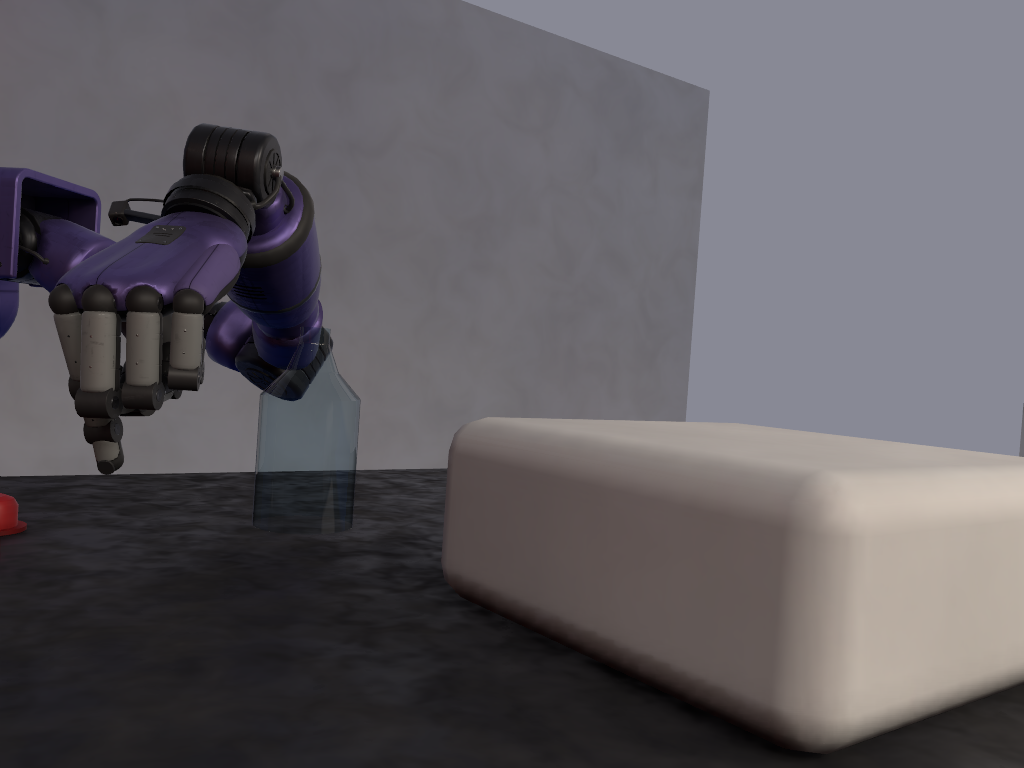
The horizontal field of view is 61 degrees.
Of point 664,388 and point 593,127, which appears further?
point 664,388

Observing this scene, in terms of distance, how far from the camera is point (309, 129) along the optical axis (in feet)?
16.349

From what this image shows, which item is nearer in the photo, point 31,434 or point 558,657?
point 558,657

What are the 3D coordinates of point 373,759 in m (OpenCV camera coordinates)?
(-0.067, 0.180, 0.417)

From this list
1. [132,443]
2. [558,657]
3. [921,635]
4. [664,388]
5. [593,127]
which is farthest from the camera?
[664,388]

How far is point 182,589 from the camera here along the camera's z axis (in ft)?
2.238

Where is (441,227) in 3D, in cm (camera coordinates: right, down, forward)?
(-45.0, -99.9, 554.1)

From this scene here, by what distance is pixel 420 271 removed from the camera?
17.943 feet

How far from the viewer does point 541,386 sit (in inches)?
240.10

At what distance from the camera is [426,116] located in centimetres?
543.0

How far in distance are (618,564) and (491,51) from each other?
564.2 cm

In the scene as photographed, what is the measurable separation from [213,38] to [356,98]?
2.809 ft

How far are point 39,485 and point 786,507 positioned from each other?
993 millimetres

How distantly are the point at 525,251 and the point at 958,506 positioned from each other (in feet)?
18.191

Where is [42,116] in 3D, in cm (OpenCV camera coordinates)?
(-226.3, -128.9, 418.5)

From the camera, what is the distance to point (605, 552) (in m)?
0.545

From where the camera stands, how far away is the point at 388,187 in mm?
5302

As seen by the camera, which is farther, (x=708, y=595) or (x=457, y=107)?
(x=457, y=107)

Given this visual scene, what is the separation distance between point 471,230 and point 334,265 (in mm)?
1006

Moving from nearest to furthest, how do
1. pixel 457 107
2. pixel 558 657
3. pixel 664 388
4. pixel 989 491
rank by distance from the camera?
1. pixel 989 491
2. pixel 558 657
3. pixel 457 107
4. pixel 664 388

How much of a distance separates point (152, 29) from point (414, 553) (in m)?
4.461

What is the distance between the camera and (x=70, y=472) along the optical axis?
171.20 inches

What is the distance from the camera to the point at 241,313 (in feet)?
4.442
